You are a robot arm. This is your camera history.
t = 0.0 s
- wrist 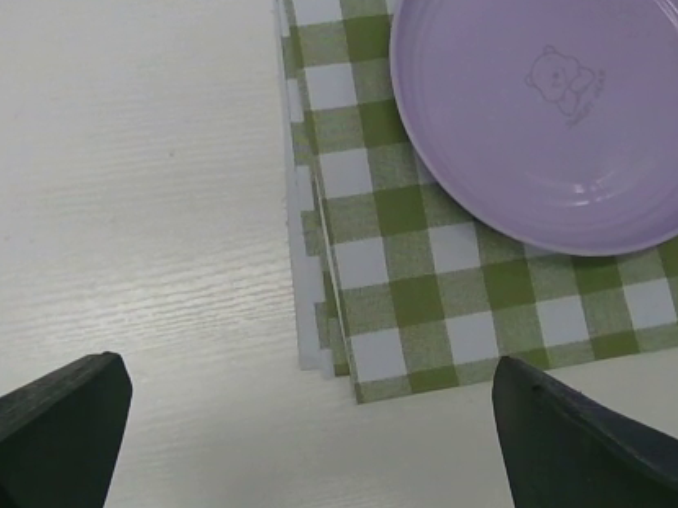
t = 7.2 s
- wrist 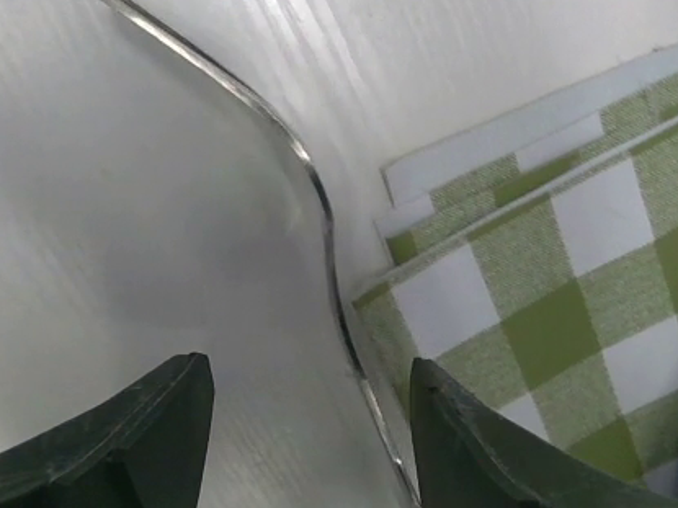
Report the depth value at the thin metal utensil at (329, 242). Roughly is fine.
~16 cm
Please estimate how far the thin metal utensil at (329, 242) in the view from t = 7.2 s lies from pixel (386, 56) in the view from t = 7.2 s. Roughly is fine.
~5 cm
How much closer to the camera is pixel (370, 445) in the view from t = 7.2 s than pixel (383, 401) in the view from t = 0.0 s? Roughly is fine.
14 cm
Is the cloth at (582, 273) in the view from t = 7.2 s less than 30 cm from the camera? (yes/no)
Yes
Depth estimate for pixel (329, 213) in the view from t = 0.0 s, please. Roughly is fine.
~33 cm
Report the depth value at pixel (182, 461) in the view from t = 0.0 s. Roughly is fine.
~30 cm
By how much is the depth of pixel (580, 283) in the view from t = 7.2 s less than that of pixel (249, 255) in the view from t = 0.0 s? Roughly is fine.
15 cm
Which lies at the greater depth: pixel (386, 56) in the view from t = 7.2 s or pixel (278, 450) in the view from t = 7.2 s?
Pixel (278, 450) in the view from t = 7.2 s
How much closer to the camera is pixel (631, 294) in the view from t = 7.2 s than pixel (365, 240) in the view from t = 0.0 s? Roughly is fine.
15 cm
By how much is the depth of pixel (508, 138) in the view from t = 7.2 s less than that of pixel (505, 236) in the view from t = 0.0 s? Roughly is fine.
15 cm
